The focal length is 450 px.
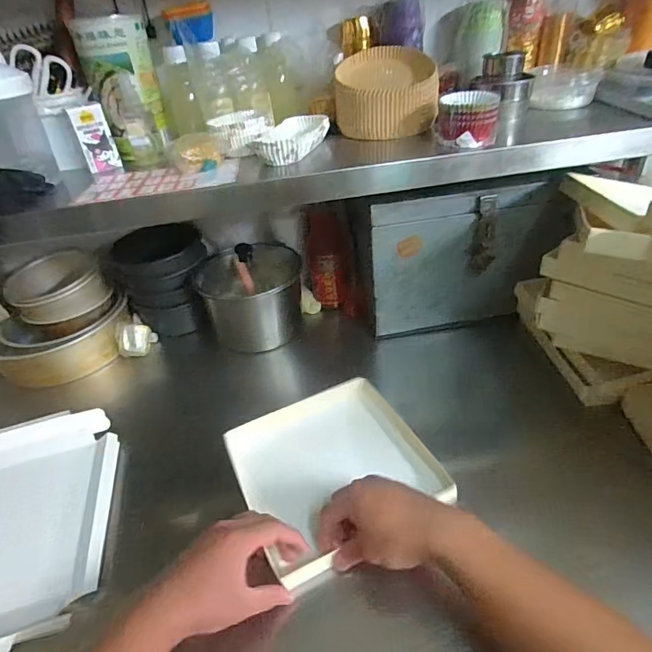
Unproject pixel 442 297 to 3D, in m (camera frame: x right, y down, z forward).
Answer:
(0.197, -0.048, 0.755)

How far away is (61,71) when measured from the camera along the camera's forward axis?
0.617 meters

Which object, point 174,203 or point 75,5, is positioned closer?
point 75,5

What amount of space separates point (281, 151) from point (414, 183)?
27.0 centimetres

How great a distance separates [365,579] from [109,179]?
62.0 cm

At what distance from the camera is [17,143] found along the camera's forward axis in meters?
0.574

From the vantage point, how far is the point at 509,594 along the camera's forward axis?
36.2 cm

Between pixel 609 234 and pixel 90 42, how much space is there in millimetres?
683

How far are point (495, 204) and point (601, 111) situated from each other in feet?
0.742

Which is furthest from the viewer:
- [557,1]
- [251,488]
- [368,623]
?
[557,1]

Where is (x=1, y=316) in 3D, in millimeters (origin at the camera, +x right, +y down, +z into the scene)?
(-576, -17, 795)

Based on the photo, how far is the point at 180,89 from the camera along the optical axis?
679 millimetres

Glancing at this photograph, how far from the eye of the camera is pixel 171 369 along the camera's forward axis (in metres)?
0.886

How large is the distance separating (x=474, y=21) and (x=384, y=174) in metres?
0.260

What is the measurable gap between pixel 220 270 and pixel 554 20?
69.3cm

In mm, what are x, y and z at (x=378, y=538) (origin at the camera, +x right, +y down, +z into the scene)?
(50, 201, 424)

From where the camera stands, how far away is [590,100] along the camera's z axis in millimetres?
691

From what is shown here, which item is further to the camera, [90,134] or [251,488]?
[90,134]

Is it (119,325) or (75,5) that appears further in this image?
(119,325)

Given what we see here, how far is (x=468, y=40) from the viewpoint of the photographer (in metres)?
0.714

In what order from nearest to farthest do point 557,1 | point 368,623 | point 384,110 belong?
1. point 368,623
2. point 384,110
3. point 557,1

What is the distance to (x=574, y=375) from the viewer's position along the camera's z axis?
61.8 centimetres

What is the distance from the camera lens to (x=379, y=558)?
0.425 m
